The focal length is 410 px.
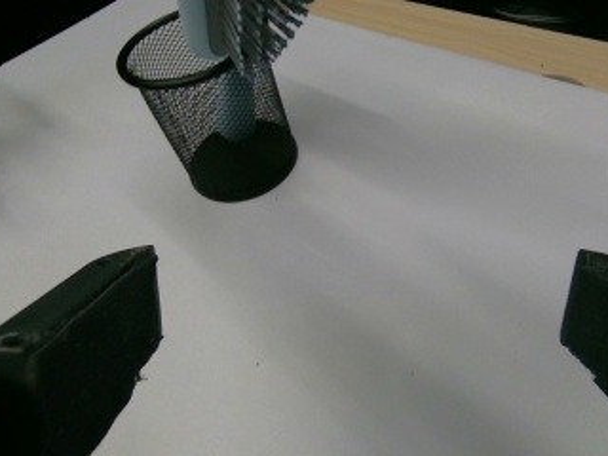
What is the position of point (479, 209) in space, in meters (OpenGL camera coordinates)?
(0.105, 0.011, -0.243)

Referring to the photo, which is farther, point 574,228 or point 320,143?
point 320,143

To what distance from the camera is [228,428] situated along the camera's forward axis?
200 millimetres

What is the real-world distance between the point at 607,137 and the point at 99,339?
302 mm

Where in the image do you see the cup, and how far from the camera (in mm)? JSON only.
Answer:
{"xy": [215, 109], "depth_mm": 234}

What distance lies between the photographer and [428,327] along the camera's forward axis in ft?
0.68

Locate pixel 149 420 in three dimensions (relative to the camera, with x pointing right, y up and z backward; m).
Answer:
(-0.078, -0.098, -0.211)

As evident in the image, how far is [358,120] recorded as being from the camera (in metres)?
0.32

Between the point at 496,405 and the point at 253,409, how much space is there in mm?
113

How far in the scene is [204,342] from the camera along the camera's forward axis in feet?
0.76

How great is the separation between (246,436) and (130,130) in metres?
0.29

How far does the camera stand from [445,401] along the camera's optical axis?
0.605 feet

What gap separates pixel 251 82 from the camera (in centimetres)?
23.3

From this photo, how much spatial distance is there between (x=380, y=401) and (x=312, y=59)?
0.30 meters

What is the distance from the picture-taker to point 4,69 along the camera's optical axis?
1.687 feet

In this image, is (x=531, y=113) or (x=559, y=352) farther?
(x=531, y=113)

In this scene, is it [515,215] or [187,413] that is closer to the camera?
[187,413]

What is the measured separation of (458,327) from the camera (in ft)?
0.67
